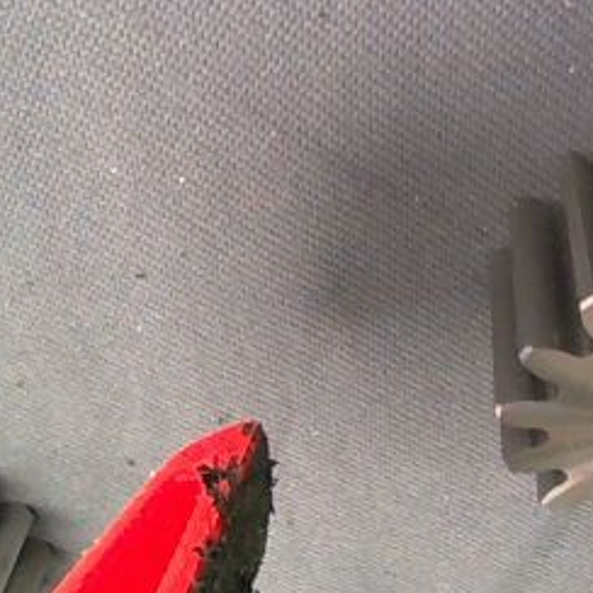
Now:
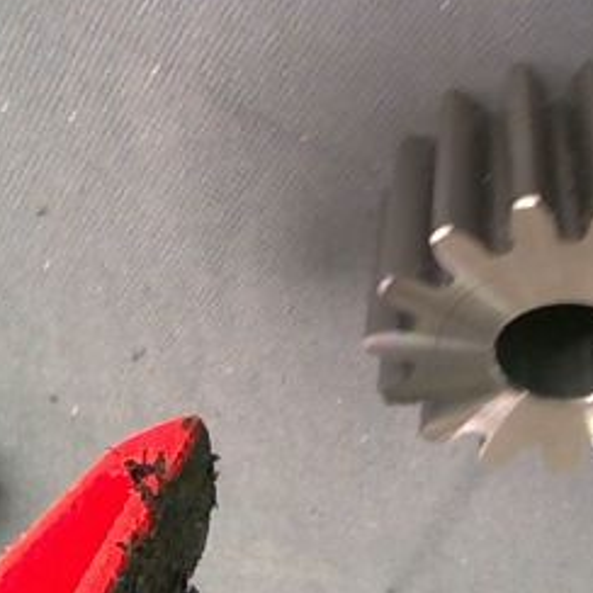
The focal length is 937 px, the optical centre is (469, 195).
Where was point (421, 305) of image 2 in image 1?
[561, 373]
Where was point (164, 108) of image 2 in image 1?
[277, 169]
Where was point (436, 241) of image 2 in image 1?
[583, 311]
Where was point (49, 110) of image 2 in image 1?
[160, 172]
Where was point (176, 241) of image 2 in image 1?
[275, 303]
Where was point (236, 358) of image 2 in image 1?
[325, 419]
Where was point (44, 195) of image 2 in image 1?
[145, 257]
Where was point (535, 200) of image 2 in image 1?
out of view
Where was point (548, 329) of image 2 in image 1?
out of view
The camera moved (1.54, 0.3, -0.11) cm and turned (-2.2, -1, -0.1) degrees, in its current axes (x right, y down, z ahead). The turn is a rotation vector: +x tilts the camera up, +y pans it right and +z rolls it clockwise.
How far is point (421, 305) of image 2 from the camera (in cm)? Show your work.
Same point in image 1: (561, 373)
Lens distortion: small
Corrected for the turn = (561, 373) rotated by (2.2, 1, 0.1) degrees = (577, 336)
Parallax in x = 577 - 421 = 156 px
Pixels from centre = 577 - 469 = 108 px
Depth = (focal length * move right - pixels from centre * move ahead) / parallax = (937 * 1.54 - 108 * (-0.11)) / 156 = (1442.98 - (-11.88)) / 156 = 1454.86 / 156 = 9.3 cm
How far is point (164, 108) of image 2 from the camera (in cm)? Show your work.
Same point in image 1: (277, 169)
Lens distortion: small
Corrected for the turn = (277, 169) rotated by (2.2, 1, 0.1) degrees = (294, 133)
Parallax in x = 294 - 164 = 130 px
Pixels from centre = 294 - 469 = -175 px
Depth = (focal length * move right - pixels from centre * move ahead) / parallax = (937 * 1.54 - (-175) * (-0.11)) / 130 = (1442.98 - 19.25) / 130 = 1423.73 / 130 = 11.0 cm
